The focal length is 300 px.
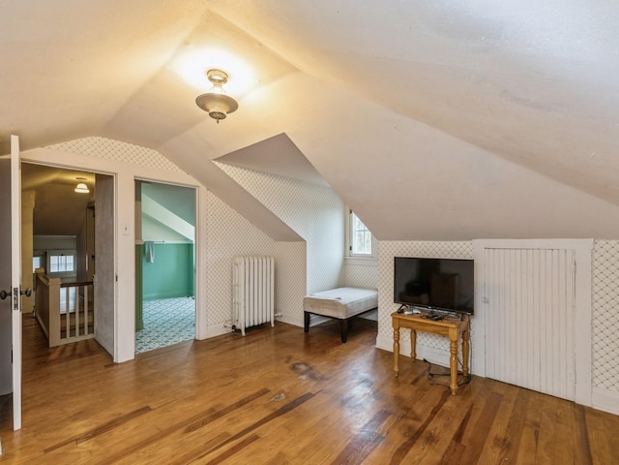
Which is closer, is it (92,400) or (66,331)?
(92,400)

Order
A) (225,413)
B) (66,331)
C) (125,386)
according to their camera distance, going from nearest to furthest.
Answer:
1. (225,413)
2. (125,386)
3. (66,331)

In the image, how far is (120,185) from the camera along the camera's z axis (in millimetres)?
3305

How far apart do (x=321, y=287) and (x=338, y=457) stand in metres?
3.04

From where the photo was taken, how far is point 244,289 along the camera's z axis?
4.26 m

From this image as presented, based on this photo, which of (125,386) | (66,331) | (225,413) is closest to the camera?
(225,413)

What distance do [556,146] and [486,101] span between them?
49cm

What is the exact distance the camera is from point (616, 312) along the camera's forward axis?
7.70ft

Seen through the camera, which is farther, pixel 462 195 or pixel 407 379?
pixel 407 379

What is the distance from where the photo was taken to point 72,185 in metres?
5.02

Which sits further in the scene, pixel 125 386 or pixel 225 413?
pixel 125 386

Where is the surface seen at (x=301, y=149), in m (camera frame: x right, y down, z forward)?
(-0.07, -0.73, 2.68)

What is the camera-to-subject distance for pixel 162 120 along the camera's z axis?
275 centimetres

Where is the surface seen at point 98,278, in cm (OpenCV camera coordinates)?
(-268, 58, 384)

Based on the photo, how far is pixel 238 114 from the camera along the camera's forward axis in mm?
2510

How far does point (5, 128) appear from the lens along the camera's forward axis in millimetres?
2008

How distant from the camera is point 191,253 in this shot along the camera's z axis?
292 inches

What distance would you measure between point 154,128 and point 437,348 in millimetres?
3686

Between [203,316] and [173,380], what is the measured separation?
1.21 m

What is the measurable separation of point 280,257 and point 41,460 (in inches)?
137

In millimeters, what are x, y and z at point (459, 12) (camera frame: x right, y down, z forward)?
(390, -570, 785)

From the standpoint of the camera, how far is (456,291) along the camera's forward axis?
9.46 feet

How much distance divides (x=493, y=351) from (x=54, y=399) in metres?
3.93
